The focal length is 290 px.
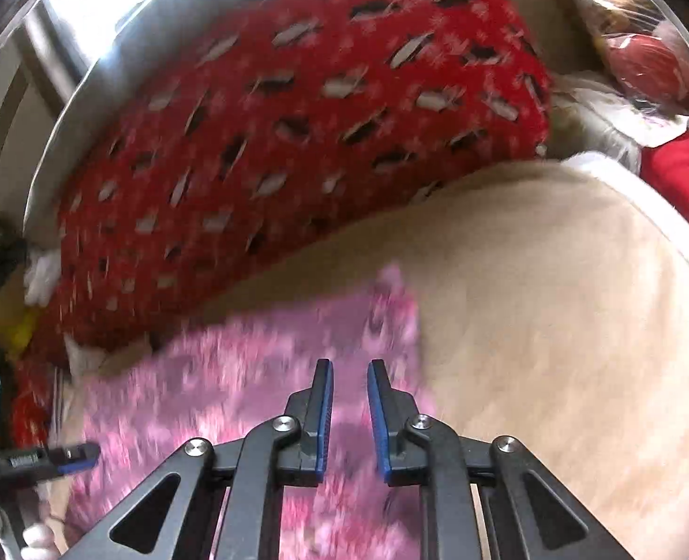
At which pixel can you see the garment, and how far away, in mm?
(226, 379), 193 mm

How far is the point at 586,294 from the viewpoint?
0.406ft

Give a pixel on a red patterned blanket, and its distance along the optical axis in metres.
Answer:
[292, 135], 0.274 metres

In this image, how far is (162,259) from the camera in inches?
14.22

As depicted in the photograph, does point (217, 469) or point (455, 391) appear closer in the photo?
point (217, 469)

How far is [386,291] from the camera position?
0.19 metres

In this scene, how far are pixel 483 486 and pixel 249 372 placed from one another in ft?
0.55

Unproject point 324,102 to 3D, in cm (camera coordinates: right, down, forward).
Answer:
(-2.0, -17.9, 25.2)

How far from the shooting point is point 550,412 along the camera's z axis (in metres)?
0.10

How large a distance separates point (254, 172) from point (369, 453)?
0.29 metres

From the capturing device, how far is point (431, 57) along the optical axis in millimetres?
219

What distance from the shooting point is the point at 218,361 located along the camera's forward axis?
212 millimetres

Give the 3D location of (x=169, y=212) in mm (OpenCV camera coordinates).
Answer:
(-225, -89, 317)

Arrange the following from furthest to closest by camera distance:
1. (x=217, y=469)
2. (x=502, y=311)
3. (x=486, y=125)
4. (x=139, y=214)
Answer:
(x=139, y=214), (x=486, y=125), (x=502, y=311), (x=217, y=469)

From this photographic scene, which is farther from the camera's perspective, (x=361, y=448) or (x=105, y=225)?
(x=105, y=225)

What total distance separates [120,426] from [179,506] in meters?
0.30

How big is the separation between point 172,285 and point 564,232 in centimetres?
48.4

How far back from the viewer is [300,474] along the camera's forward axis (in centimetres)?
6.4

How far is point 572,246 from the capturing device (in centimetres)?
14.7
